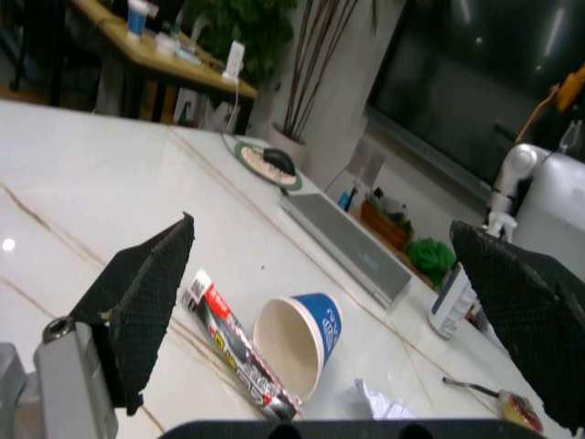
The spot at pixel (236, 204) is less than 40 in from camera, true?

yes

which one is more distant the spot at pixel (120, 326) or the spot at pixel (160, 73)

the spot at pixel (160, 73)

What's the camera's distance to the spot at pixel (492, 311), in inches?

roughly 3.8 in

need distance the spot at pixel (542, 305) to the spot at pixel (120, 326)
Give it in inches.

roughly 4.2 in

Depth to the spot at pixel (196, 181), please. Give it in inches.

roughly 24.4 in

